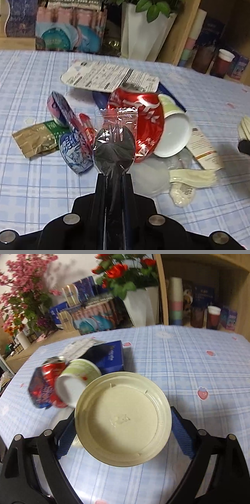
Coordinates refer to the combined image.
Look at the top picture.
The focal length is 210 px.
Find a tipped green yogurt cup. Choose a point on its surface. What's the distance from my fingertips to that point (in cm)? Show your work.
Where the fingertips would meet: pixel (112, 179), depth ≈ 13.1 cm
Tipped green yogurt cup: pixel (172, 132), depth ≈ 29.1 cm
Ahead = object depth - fingertip depth = 29.1 - 13.1 = 16.0 cm
Right of the fingertips ≈ 8.6 cm
Down from the fingertips ≈ -2.4 cm
Total distance = √(ahead² + right² + down²) = √(16.0² + 8.6² + (-2.4)²) = 18.3 cm
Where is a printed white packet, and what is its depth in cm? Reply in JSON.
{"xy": [111, 78], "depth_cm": 36.4}
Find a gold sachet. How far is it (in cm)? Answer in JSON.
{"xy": [34, 139], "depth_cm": 28.4}
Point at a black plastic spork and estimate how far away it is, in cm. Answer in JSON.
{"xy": [114, 149], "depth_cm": 12.6}
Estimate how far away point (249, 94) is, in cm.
65.5
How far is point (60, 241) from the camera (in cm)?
6.1
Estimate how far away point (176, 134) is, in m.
0.294
